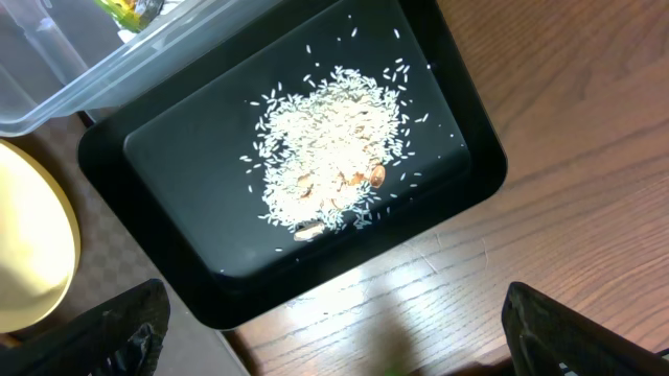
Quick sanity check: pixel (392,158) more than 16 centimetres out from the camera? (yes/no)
yes
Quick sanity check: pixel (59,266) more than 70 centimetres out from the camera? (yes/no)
no
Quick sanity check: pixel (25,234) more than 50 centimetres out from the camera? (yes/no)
no
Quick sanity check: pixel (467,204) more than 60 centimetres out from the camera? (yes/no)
no
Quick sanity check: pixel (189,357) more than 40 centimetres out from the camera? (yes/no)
no
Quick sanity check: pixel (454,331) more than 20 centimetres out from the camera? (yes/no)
yes
